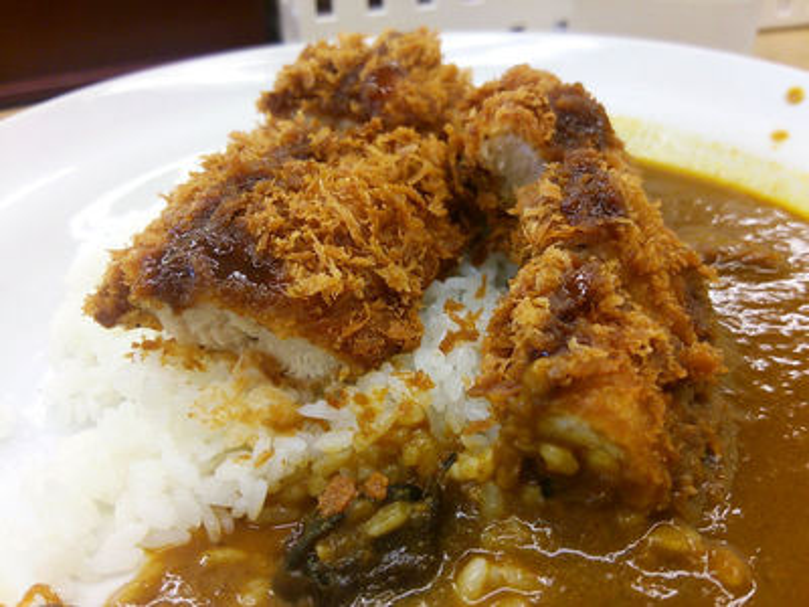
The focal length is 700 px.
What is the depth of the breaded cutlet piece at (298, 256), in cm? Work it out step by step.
Opposite edges: (89, 311), (448, 147)
Real size ≈ 10.7 cm
Size in the image = √((448 - 89)² + (311 - 147)²) = 395 px
Depth = focal length · real size / size in the image = 700 · 10.7 / 395 = 19.0 cm
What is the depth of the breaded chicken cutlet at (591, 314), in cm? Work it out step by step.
Opposite edges: (580, 85), (602, 489)
Real size ≈ 10.7 cm
Size in the image = √((602 - 580)² + (489 - 85)²) = 405 px
Depth = focal length · real size / size in the image = 700 · 10.7 / 405 = 18.5 cm
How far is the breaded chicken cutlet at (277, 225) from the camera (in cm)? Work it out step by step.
Opposite edges: (431, 31), (159, 329)
Real size ≈ 12.1 cm
Size in the image = √((431 - 159)² + (329 - 31)²) = 403 px
Depth = focal length · real size / size in the image = 700 · 12.1 / 403 = 21.0 cm
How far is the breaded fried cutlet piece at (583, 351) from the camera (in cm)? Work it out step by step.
Opposite edges: (601, 153), (601, 489)
Real size ≈ 8.2 cm
Size in the image = 489 - 153 = 336 px
Depth = focal length · real size / size in the image = 700 · 8.2 / 336 = 17.1 cm
